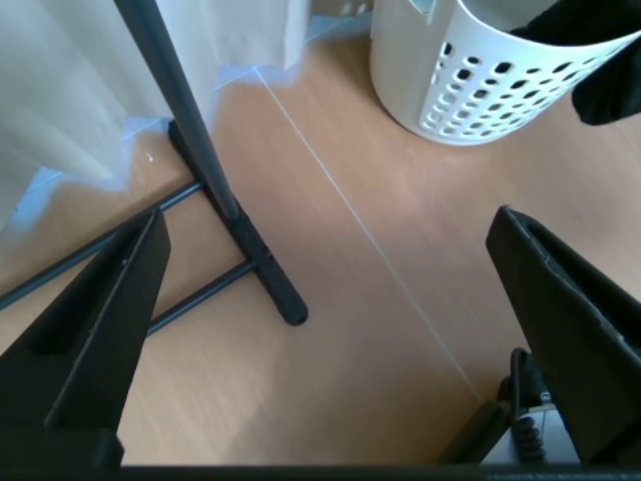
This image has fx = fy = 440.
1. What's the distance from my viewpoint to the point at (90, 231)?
72.3 centimetres.
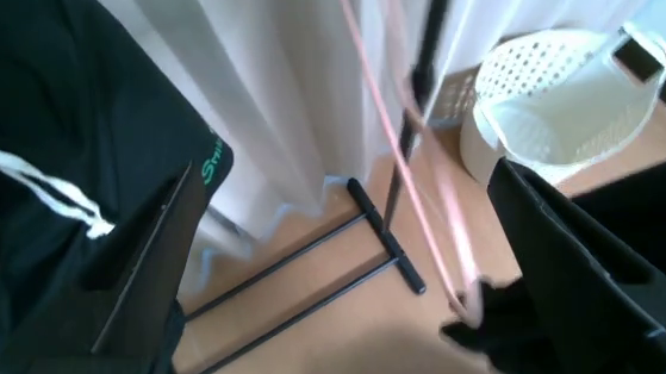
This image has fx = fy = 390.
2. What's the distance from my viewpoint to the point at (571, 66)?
109.5 centimetres.
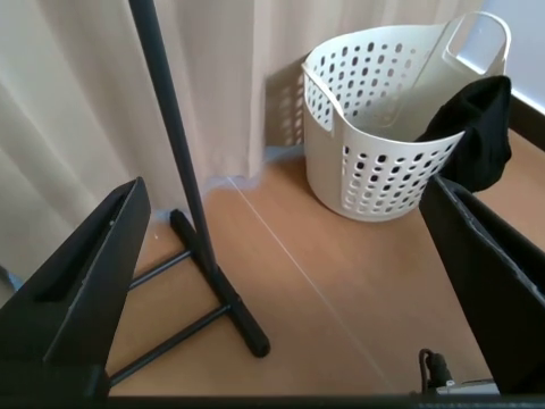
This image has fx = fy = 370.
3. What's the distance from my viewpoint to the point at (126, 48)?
53.9 centimetres.
